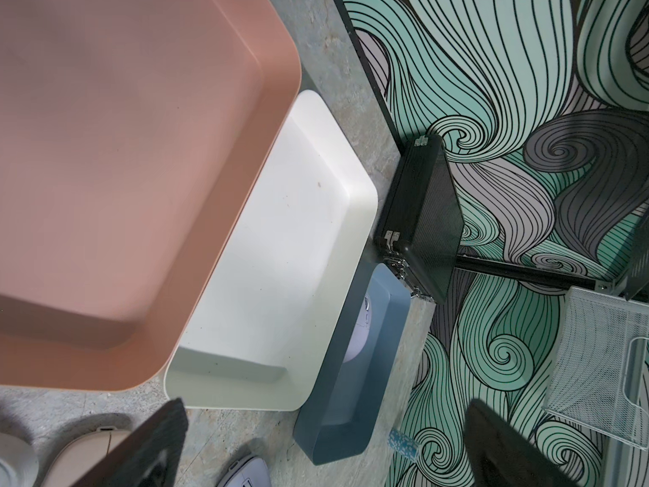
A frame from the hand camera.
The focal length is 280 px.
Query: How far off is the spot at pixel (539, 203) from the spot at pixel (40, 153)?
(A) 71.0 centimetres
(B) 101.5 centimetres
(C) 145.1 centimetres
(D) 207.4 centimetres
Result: A
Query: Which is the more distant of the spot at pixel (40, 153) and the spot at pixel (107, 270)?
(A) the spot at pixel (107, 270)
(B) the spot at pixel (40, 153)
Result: A
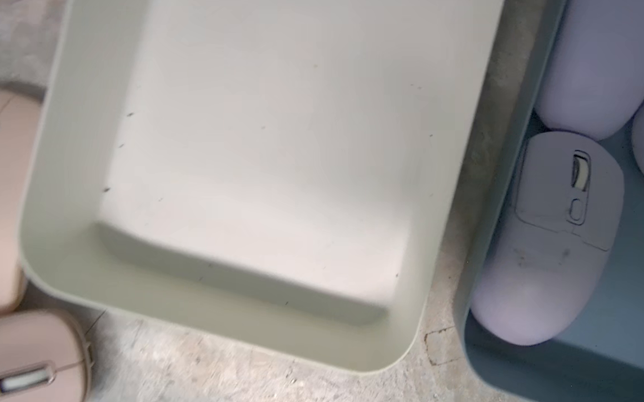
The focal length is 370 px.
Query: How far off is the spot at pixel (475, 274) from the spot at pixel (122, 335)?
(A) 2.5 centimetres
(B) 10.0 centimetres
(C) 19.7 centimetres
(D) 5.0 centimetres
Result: C
